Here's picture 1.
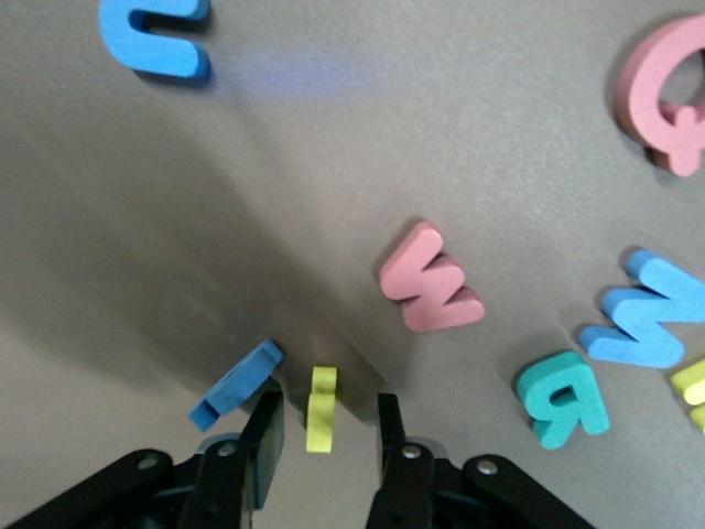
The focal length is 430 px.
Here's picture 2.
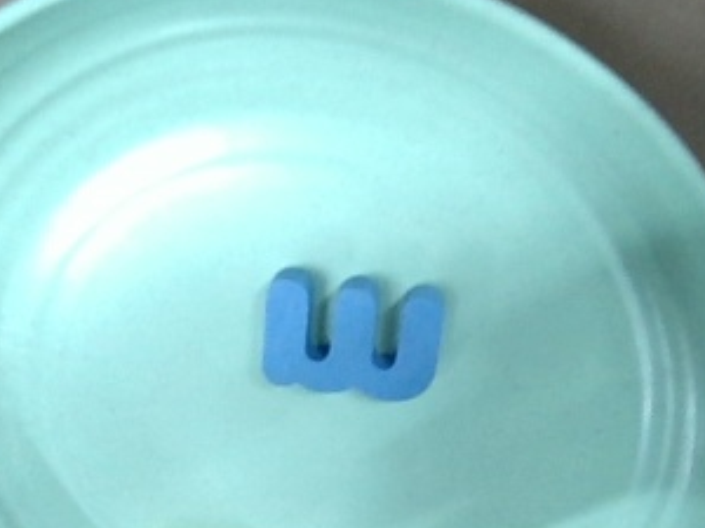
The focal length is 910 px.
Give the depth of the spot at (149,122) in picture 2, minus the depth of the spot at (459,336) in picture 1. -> 39 millimetres
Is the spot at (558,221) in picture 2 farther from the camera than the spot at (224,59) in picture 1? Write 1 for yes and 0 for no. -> 1
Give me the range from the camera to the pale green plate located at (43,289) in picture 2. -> about 201 millimetres
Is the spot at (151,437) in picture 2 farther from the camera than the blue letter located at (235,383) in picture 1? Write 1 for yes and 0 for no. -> 1
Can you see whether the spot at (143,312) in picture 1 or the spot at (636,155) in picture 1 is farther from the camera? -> the spot at (143,312) in picture 1
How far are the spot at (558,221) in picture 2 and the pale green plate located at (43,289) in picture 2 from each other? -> about 111 millimetres
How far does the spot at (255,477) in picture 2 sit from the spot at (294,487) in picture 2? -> about 10 millimetres
